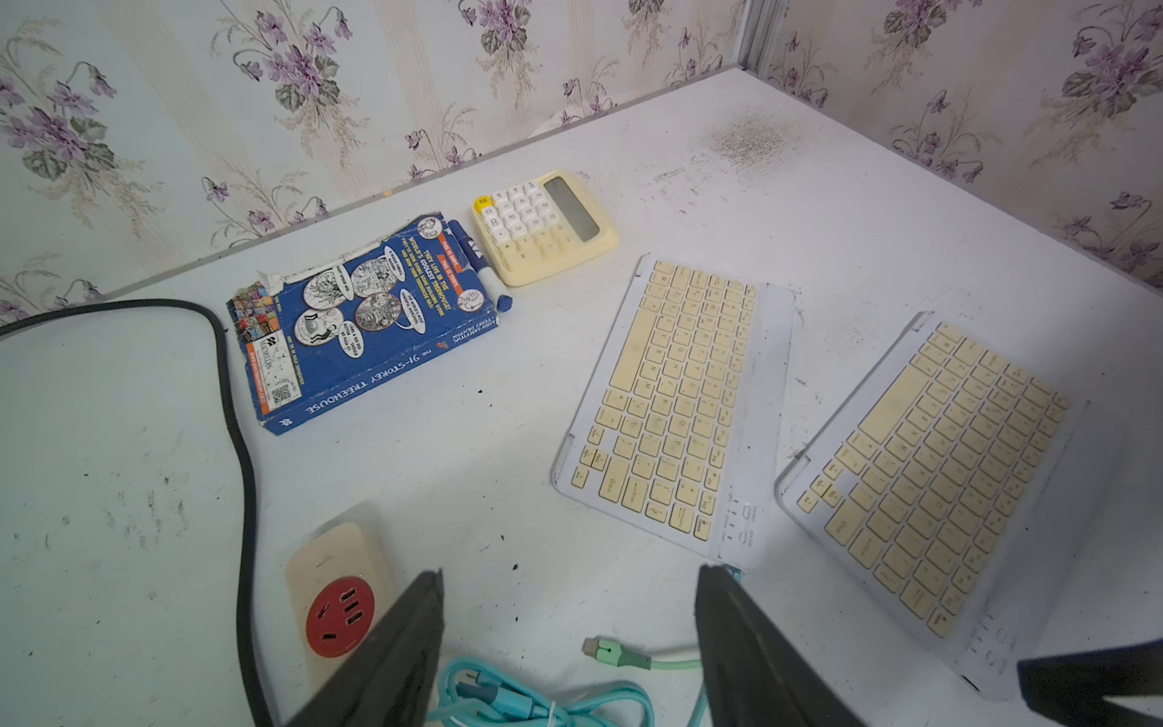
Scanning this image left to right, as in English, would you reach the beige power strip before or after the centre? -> before
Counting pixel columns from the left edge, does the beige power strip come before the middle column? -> yes
